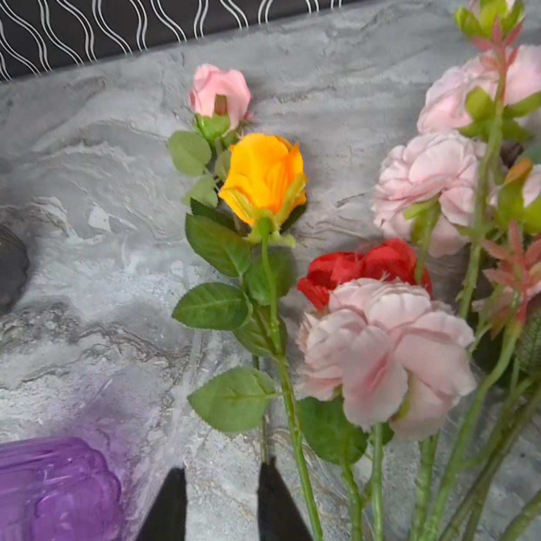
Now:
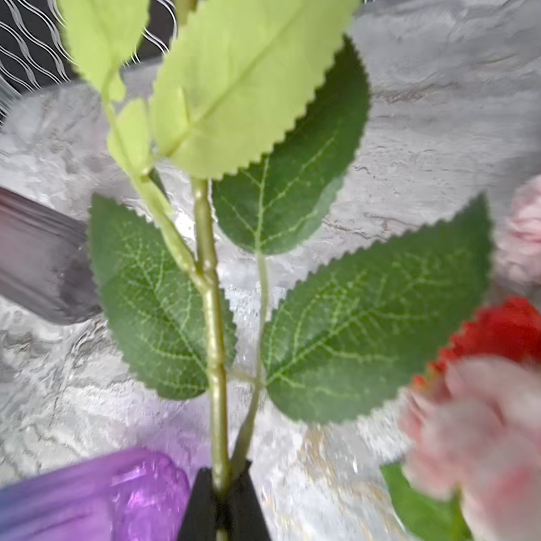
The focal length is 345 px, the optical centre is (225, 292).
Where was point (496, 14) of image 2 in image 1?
[358, 34]
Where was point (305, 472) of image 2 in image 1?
[223, 433]
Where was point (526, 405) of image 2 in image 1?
[382, 305]
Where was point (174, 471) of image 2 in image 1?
[94, 457]
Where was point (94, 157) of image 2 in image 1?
[2, 159]
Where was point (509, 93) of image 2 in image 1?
[372, 94]
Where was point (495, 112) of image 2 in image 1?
[363, 109]
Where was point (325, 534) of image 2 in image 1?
[244, 487]
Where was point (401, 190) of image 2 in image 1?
hidden
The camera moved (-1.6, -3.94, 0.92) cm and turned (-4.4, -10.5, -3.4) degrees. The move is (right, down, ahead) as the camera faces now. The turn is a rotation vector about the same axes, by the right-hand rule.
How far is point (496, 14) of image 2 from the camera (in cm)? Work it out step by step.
Match in image 1: (358, 34)
Lens distortion: small, but non-square pixels can throw off triangulation
Depth by eye ≈ 27.7 cm
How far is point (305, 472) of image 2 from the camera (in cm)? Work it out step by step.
Match in image 1: (223, 433)
Lens distortion: small, but non-square pixels can throw off triangulation
Depth by eye ≈ 23.1 cm
